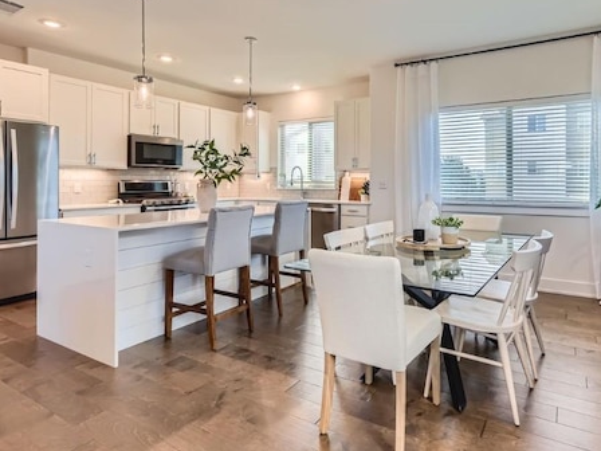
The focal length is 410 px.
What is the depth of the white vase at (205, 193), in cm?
350.6
